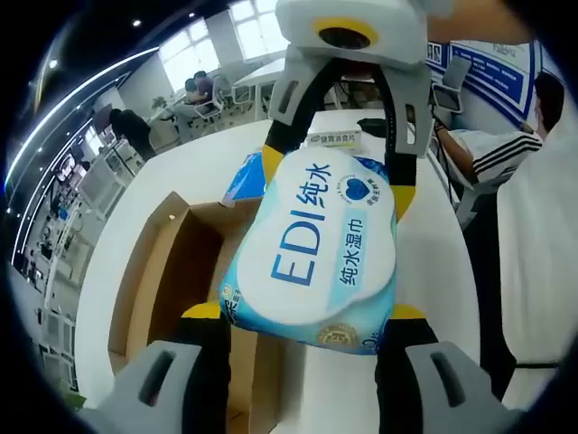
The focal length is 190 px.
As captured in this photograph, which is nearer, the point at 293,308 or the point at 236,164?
the point at 293,308

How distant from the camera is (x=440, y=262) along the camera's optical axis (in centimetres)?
22.3

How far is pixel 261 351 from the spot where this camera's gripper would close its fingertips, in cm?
7.5

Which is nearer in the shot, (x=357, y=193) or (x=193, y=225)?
(x=357, y=193)

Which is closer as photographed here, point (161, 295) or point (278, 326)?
point (278, 326)

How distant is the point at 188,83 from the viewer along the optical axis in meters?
2.029

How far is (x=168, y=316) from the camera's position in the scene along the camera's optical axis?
185 millimetres

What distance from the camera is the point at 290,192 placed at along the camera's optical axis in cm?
10.6

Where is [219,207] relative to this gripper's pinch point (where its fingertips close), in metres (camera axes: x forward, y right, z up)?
(0.125, -0.109, 0.069)

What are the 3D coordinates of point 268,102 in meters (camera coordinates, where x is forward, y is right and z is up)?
(1.980, -0.382, 1.429)

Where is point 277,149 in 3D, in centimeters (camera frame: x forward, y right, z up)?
(14.0, -1.7, 5.5)

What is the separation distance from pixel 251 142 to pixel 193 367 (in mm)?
569

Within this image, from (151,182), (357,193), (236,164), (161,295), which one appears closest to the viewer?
(357,193)

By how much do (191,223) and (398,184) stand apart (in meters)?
0.274

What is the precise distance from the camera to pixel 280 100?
12.0 cm

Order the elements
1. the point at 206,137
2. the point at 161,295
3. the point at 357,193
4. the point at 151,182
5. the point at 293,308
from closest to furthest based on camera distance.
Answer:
the point at 293,308, the point at 357,193, the point at 161,295, the point at 151,182, the point at 206,137

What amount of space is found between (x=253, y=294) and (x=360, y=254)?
0.172 feet

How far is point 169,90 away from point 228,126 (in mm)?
2758

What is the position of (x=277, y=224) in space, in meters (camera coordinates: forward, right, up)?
(0.095, -0.011, -0.002)

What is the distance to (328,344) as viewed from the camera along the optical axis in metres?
0.078

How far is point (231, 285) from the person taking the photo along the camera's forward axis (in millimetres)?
88

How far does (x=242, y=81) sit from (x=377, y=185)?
218.2cm

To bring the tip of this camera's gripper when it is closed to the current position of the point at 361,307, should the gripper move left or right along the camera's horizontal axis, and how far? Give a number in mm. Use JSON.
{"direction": "right", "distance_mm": 30}

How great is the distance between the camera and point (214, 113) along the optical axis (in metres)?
2.267

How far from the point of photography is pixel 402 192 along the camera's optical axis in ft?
0.383

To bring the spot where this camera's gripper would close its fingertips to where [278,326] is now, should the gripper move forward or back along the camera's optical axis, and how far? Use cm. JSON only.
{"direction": "back", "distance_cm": 4.9}

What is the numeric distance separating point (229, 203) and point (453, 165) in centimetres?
85.7
